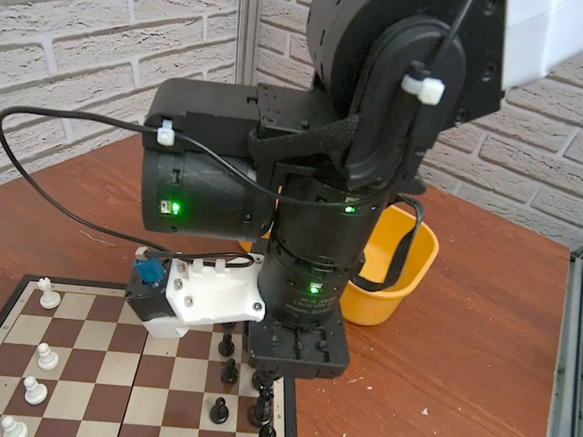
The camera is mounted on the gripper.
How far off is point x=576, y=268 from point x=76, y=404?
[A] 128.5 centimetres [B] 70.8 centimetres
B
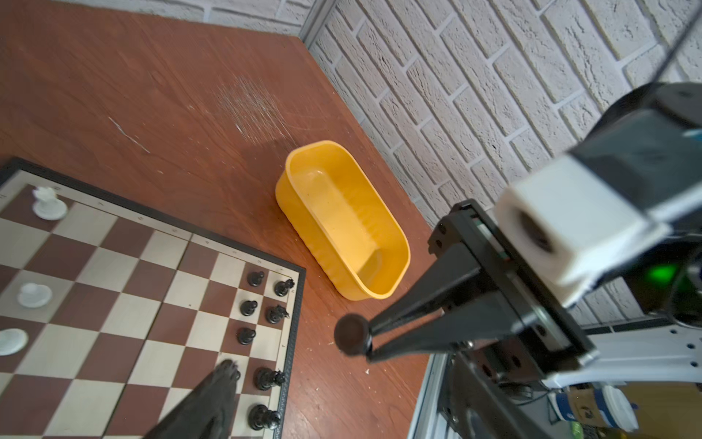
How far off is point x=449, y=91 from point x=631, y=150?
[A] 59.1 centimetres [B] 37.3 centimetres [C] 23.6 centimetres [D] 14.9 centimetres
A
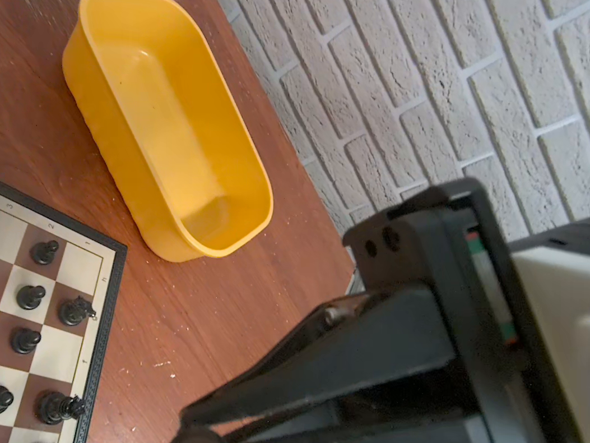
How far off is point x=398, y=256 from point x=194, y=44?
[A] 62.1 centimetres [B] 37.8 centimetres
B
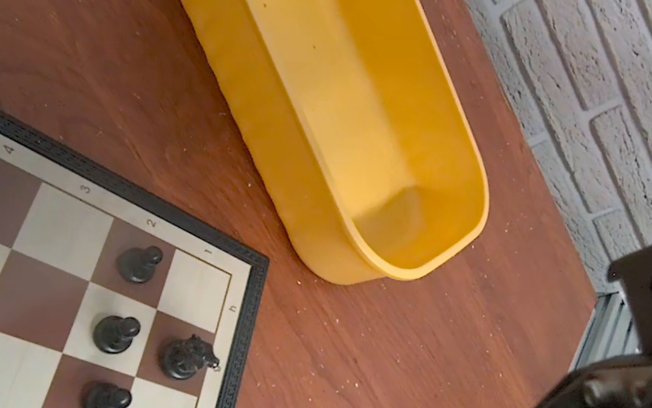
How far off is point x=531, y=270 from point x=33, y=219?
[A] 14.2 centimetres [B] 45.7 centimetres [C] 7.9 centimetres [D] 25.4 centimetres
B
